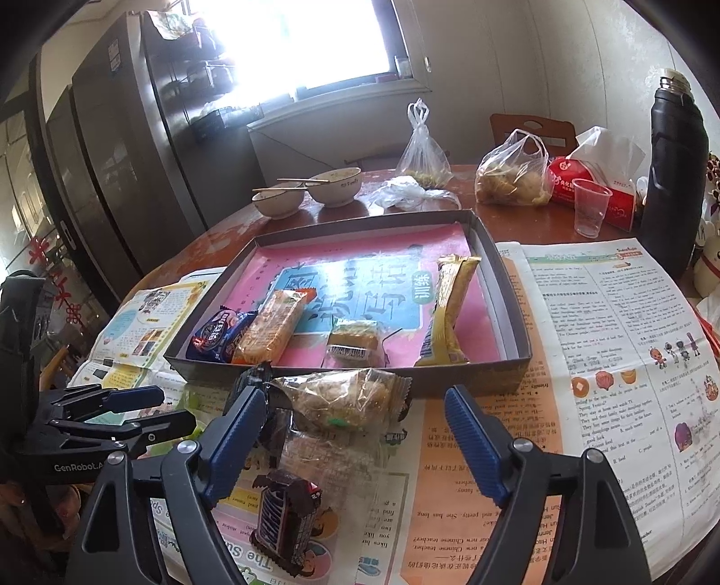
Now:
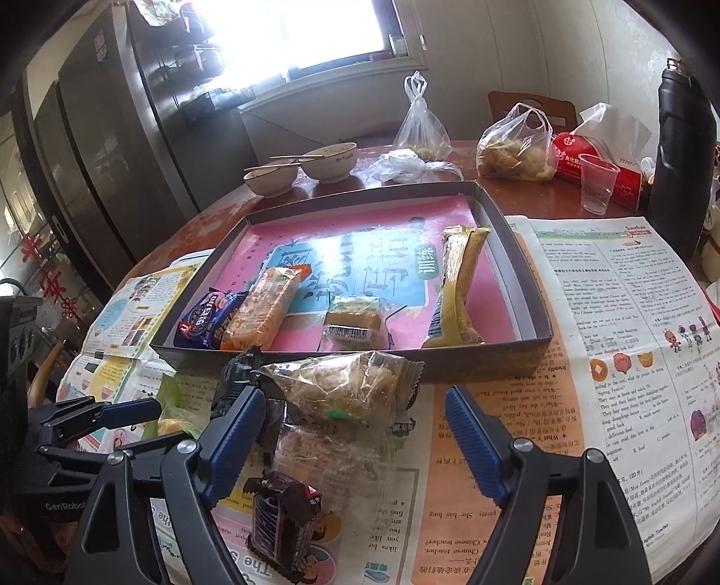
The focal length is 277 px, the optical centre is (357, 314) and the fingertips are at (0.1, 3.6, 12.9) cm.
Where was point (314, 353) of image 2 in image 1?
[318, 369]
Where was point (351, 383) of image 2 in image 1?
[349, 395]
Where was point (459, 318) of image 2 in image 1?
[448, 341]
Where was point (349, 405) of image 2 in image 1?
[348, 413]
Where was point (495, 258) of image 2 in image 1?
[487, 283]
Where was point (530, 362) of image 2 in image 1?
[514, 379]
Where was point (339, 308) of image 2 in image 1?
[341, 330]
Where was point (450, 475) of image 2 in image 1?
[437, 480]
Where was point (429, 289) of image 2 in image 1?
[424, 313]
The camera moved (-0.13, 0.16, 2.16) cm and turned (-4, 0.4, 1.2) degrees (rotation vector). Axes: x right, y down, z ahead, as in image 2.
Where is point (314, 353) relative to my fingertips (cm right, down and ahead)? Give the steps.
In image 1: (318, 369)
Lens distortion: small
With the camera's turn undone = (318, 369) rotated by (4, -0.4, -1.2) degrees = (317, 350)
Parallax in x = 317 - 314 = 3 px, too small to triangulate
Depth by eye ≈ 15.2 cm
Right of the camera = (x - centre x) × depth / focal length = (314 - 357) × 15.2 / 277 = -2.4 cm
Down from the camera = (y - centre y) × depth / focal length = (353 - 314) × 15.2 / 277 = 2.1 cm
Offset = (right, down, depth) - fingertips = (-2.4, 2.1, 15.2) - (0.1, 3.6, 12.9) = (-2.5, -1.5, 2.3) cm
If I closed now, would that point be between the fingertips? no
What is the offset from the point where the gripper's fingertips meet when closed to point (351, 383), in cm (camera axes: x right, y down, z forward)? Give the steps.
In image 1: (349, 395)
Lens distortion: small
With the camera's turn undone = (349, 395) rotated by (4, -0.4, -1.2) degrees = (349, 375)
Parallax in y = 375 - 383 = -8 px, too small to triangulate
Depth by eye ≈ 11.9 cm
Right of the camera = (x - centre x) × depth / focal length = (351 - 357) × 11.9 / 277 = -0.3 cm
Down from the camera = (y - centre y) × depth / focal length = (383 - 314) × 11.9 / 277 = 3.0 cm
Offset = (right, down, depth) - fingertips = (-0.3, 3.0, 11.9) - (0.1, 3.6, 12.9) = (-0.4, -0.6, -1.0) cm
If I closed now, would that point be between the fingertips? yes
